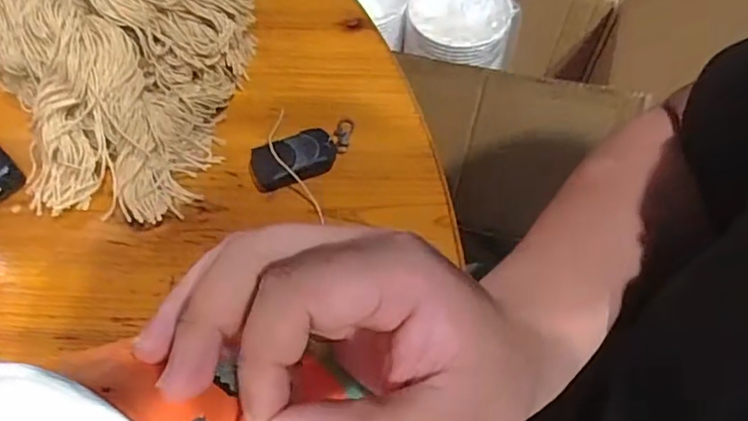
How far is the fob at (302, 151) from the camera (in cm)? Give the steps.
Edge pixels: (249, 166), (353, 132)
Physical size ≈ 8.3 cm
Size in the image = sqrt((353 - 249)^2 + (166 - 132)^2) = 109 px
Focal length ≈ 570 px
Distance from the camera = focal length * physical size / size in the image = 570 * 8.3 / 109 = 43.4 cm
